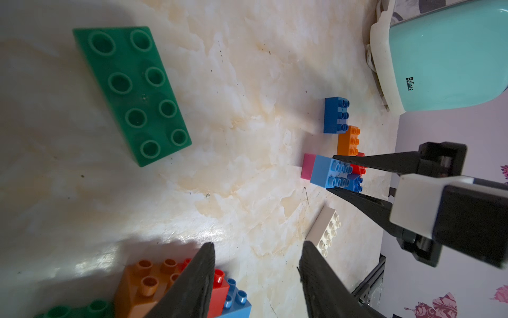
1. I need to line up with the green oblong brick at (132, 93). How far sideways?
left by 6.1 cm
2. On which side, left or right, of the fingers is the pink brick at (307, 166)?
right
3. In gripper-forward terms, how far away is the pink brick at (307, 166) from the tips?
about 13.1 cm
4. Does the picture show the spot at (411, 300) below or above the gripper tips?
below
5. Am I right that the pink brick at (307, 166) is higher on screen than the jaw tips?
yes
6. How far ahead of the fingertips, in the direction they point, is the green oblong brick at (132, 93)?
about 2.8 cm
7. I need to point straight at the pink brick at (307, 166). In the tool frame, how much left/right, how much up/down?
right by 6.6 cm, down by 2.8 cm
